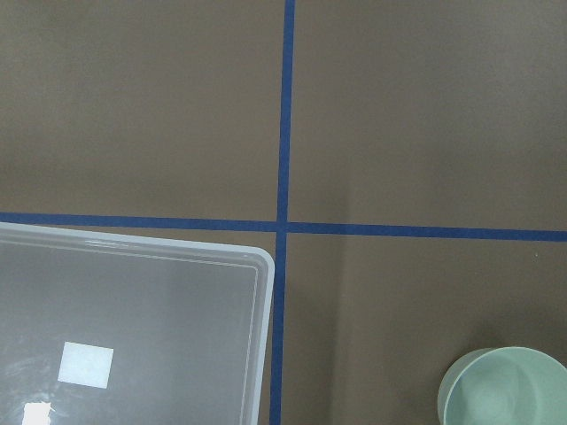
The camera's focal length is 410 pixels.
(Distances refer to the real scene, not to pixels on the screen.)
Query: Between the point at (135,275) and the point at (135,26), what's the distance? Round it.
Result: 10 inches
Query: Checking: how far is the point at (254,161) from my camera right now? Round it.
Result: 15 inches
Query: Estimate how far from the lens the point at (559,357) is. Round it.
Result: 15 inches
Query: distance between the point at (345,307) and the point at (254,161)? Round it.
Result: 6 inches
